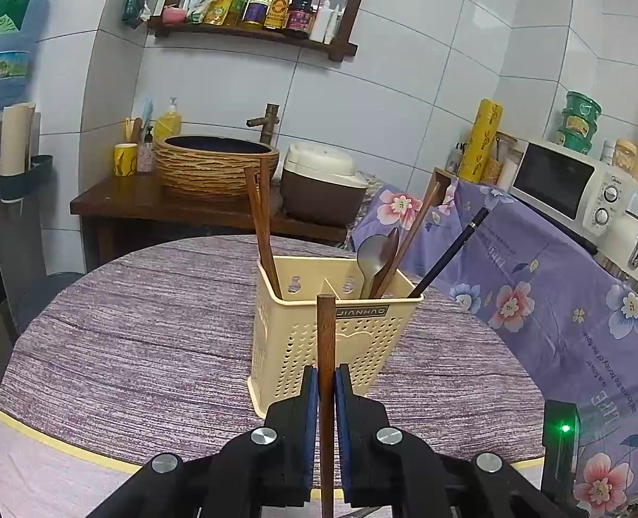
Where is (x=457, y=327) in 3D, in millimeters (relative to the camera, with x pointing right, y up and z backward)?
(254, -122, -540)

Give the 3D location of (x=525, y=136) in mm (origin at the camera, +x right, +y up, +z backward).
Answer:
(831, 527, -1044)

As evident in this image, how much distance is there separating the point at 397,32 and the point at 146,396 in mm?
1405

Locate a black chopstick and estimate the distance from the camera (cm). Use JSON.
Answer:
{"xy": [452, 251], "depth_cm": 27.9}

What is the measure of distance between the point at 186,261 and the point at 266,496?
20.95 inches

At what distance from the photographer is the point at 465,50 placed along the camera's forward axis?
110.3 cm

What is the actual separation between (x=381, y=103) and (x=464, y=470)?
1337 mm

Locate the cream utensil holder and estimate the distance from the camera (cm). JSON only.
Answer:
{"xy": [289, 347], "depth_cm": 25.6}

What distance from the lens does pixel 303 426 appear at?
0.257ft

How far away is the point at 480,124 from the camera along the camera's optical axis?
107.9 centimetres

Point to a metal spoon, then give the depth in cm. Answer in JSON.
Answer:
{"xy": [373, 261], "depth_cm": 32.8}

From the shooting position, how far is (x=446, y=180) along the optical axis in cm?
127.1

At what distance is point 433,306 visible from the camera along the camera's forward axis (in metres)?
0.592

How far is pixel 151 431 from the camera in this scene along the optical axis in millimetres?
248

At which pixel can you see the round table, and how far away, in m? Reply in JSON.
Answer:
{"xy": [143, 340], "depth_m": 0.350}

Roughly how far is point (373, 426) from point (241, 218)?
0.778 meters

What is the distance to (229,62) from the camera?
100.4 centimetres

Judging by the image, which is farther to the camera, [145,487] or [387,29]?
[387,29]

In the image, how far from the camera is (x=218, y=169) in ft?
2.564

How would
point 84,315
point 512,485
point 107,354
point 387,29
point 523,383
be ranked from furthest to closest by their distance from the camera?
point 387,29
point 523,383
point 84,315
point 107,354
point 512,485

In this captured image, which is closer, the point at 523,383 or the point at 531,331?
the point at 523,383

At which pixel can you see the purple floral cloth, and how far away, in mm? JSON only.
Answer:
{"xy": [588, 329], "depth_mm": 552}
